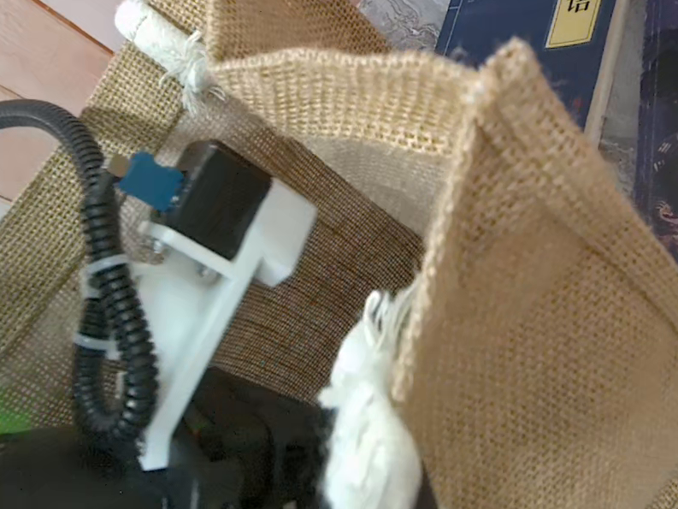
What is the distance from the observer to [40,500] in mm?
146

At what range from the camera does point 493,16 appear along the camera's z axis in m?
0.379

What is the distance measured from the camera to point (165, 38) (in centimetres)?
16.2

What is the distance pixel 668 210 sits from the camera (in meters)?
0.271

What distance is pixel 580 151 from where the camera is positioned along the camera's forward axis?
0.086 metres

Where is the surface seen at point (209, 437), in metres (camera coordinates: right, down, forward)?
(-0.032, 0.042, 0.159)

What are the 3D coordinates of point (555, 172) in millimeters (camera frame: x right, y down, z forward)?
(34, -12, 86)

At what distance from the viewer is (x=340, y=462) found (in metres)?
0.083

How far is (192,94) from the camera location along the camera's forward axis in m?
0.175

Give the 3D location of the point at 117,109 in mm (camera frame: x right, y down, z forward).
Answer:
(-66, -42, 175)

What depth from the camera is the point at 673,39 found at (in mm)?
289

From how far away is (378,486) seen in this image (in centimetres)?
7.9
